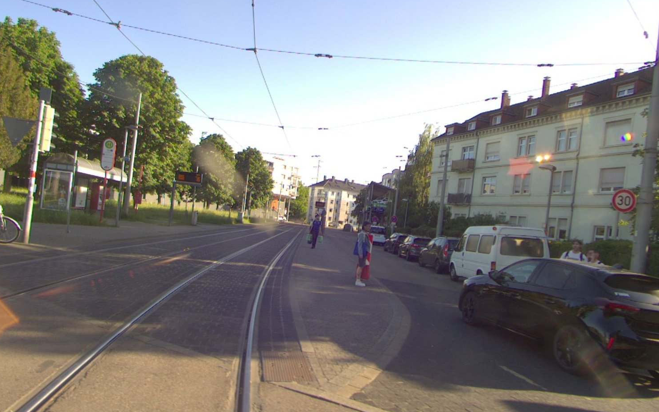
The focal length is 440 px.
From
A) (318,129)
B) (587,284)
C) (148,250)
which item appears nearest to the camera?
(587,284)

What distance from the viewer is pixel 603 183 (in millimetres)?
34979

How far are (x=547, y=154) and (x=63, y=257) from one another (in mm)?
39982

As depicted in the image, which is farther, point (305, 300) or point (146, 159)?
point (146, 159)

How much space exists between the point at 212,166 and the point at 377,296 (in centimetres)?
7293

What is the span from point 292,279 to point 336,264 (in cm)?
562

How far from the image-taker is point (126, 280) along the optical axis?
26.7 feet

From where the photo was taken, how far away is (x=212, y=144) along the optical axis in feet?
254

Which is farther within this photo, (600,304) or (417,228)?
(417,228)

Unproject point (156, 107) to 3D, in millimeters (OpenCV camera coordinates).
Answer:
(-14640, -7965, 37174)

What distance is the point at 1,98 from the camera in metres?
22.2

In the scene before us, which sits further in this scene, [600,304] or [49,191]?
[49,191]

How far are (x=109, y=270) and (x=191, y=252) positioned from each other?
552 cm

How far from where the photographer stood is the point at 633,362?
523 cm

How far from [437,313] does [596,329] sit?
12.7ft

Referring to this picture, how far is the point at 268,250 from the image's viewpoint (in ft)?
65.5

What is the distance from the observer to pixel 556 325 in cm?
603

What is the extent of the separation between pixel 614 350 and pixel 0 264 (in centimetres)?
1015

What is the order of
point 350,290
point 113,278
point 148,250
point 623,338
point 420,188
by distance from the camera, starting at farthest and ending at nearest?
point 420,188 → point 148,250 → point 350,290 → point 113,278 → point 623,338

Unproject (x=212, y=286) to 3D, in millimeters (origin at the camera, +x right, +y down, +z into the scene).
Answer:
(-2355, 1565, 8760)

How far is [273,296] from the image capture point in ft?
27.7

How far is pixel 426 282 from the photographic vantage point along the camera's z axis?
1590 cm

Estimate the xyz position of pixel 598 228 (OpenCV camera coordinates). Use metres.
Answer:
(20.98, 1.68, 34.91)
